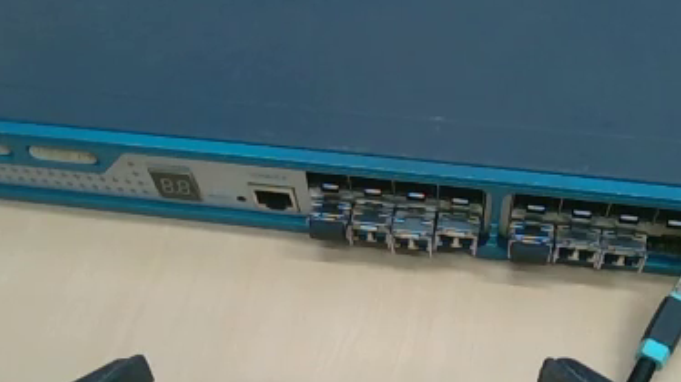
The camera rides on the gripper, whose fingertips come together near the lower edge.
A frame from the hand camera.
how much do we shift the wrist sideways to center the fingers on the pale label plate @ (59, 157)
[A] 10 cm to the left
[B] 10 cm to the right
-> A
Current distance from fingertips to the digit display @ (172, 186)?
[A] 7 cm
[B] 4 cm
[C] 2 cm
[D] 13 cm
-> D
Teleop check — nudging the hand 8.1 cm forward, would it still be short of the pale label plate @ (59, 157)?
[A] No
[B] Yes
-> B
